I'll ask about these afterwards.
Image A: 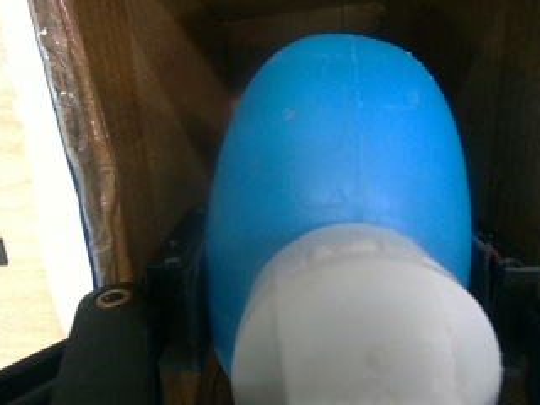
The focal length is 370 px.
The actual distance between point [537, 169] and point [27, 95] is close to 27.9 centimetres.
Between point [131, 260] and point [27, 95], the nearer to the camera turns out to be point [131, 260].
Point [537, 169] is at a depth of 7.7 centimetres.
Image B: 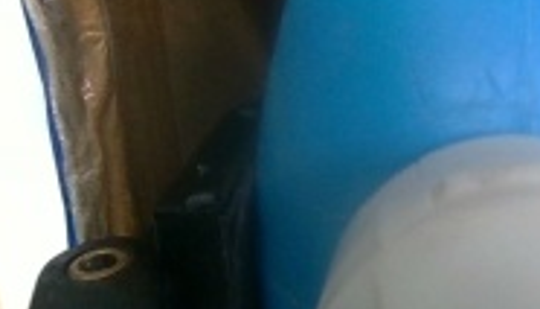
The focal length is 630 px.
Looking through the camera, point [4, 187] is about 29.1 centimetres away.
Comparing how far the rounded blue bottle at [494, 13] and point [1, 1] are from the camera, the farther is point [1, 1].
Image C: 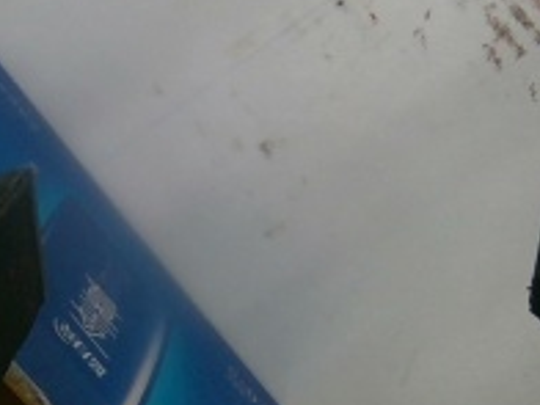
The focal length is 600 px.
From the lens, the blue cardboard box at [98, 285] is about 20.2 centimetres away.
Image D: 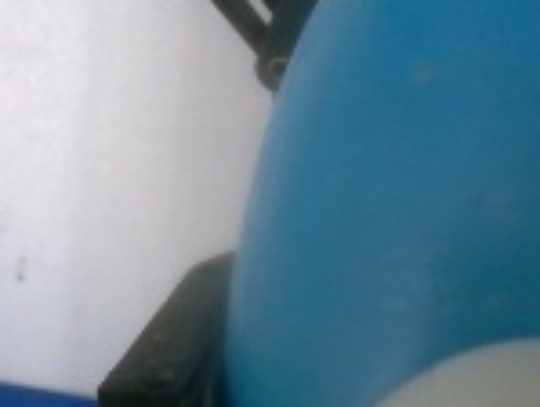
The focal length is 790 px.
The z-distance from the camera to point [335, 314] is 7.2 centimetres.
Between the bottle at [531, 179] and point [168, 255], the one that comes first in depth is the bottle at [531, 179].
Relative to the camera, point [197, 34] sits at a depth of 31.6 centimetres.
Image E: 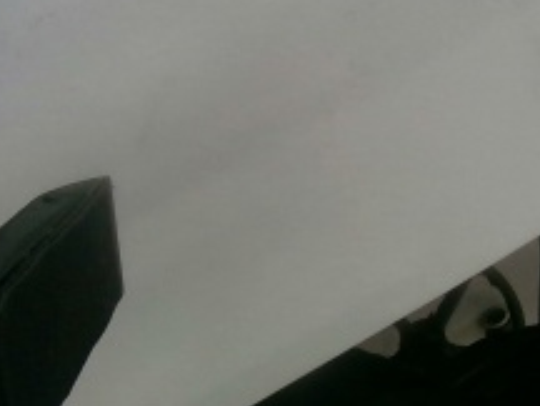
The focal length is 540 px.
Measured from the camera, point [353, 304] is 22.4 centimetres away.
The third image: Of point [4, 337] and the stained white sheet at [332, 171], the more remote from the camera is the stained white sheet at [332, 171].
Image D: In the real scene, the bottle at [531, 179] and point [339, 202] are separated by 1.8 centimetres, point to point.
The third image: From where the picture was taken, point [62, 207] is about 21.8 centimetres away.
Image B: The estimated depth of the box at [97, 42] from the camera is 7.8 centimetres.
